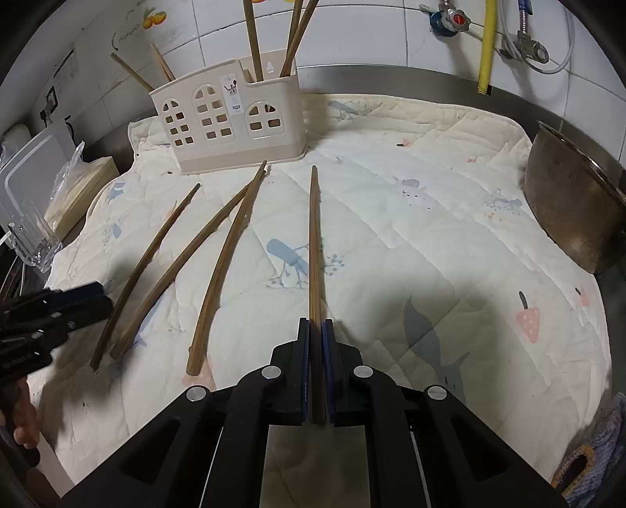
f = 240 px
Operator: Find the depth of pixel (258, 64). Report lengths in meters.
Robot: The camera is separated from pixel (258, 64) by 0.177m.
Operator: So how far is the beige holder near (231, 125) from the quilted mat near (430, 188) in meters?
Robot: Taking depth into account, the beige holder near (231, 125) and the quilted mat near (430, 188) are 0.235m apart.
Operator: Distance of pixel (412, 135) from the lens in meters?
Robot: Along the camera's viewing axis, pixel (412, 135) is 0.287m out.
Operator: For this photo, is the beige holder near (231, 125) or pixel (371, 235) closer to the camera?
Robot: Weighing the beige holder near (231, 125) against pixel (371, 235) for camera distance, the nearer is pixel (371, 235).
